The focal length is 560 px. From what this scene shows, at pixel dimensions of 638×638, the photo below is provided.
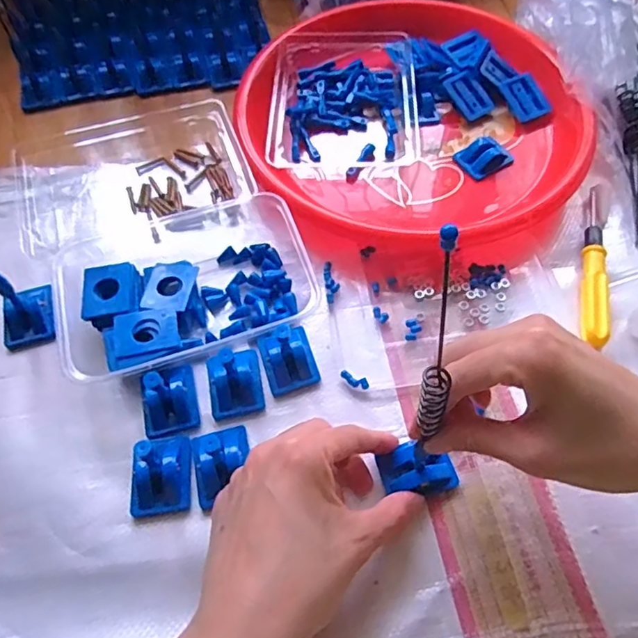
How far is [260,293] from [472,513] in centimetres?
20.4

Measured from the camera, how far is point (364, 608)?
1.029ft

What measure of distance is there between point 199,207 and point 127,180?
2.82 inches

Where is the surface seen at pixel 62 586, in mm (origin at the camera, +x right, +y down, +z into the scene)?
(-141, 147, 328)

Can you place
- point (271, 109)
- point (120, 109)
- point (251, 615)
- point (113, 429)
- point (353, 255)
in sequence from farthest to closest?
point (120, 109) → point (271, 109) → point (353, 255) → point (113, 429) → point (251, 615)

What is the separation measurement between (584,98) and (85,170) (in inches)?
17.08

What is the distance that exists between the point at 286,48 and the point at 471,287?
294mm

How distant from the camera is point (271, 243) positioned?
0.44m

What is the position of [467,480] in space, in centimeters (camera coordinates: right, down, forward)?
(9.1, 9.8, 34.3)

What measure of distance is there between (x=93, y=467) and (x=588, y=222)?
405mm

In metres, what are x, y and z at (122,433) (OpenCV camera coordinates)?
(-0.125, 0.073, 0.374)

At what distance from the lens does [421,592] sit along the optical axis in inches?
12.45

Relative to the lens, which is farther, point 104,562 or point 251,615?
point 104,562

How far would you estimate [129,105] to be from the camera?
0.54 m

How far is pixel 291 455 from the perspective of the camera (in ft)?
0.93

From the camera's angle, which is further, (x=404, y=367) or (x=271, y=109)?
(x=271, y=109)

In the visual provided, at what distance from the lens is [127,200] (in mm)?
475

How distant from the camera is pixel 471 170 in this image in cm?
46.5

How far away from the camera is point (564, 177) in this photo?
1.401ft

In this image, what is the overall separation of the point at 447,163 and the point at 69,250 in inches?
12.44

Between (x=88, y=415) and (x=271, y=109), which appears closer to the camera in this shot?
(x=88, y=415)

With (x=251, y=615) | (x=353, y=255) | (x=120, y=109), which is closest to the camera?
(x=251, y=615)

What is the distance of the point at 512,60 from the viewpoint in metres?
0.52
